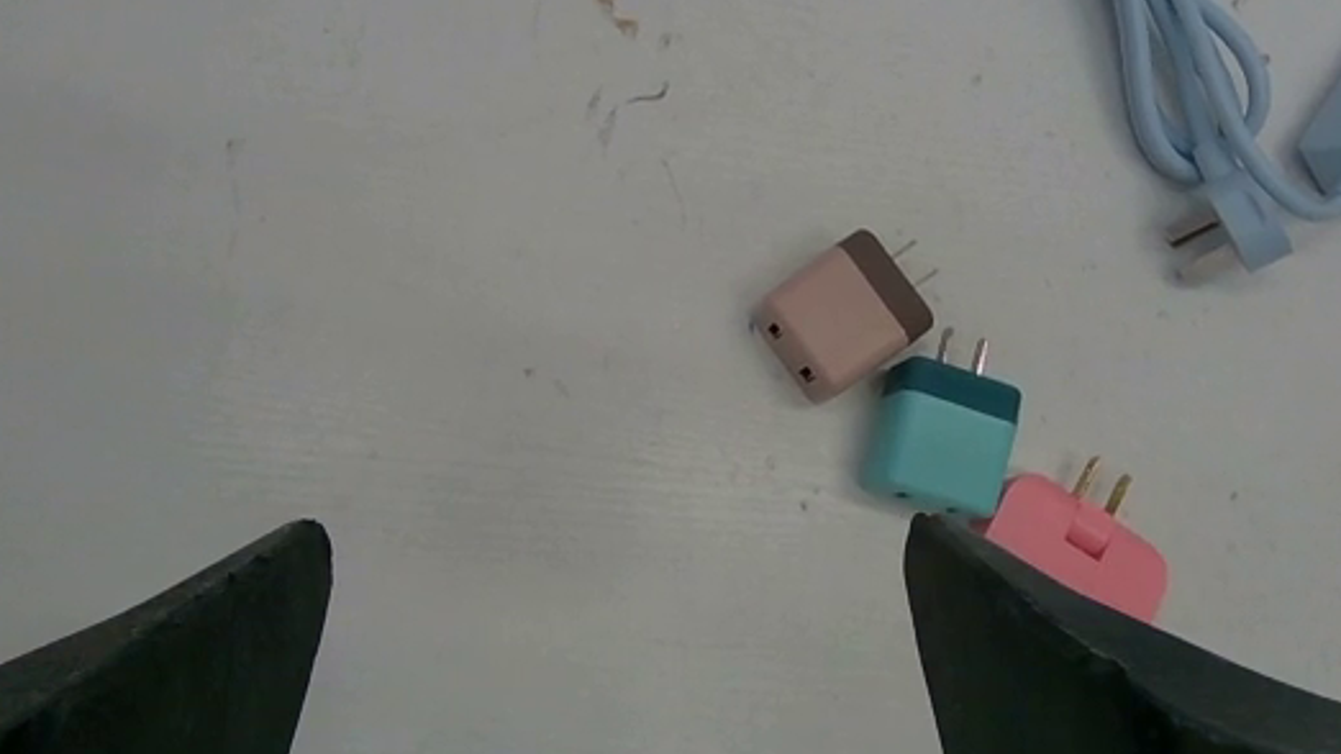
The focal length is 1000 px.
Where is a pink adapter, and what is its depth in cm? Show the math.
Location: (1044, 524)
Opposite edges: (1008, 482), (1166, 567)
Size in pixels = √((1166 - 1008)² + (567 - 482)²) = 179 px
True size ≈ 6.2 cm
Depth = focal length × true size / size in pixels = 1000 × 6.2 / 179 = 34.6 cm
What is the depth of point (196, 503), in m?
0.30
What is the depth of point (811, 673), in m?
0.32
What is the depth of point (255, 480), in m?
0.31
